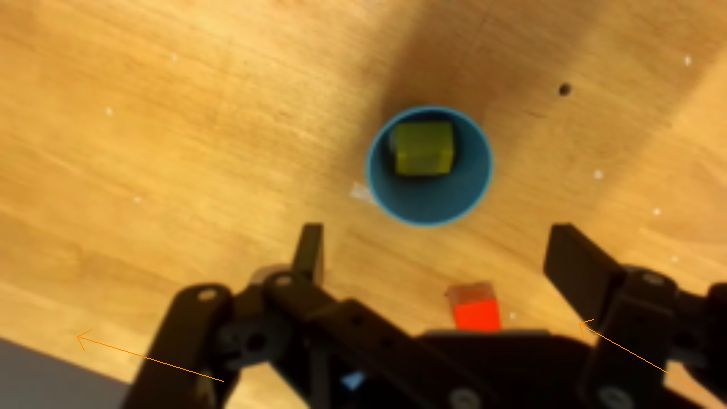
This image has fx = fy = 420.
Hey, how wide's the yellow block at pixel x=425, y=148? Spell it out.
Two inches.
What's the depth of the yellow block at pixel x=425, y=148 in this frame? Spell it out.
Twelve inches.
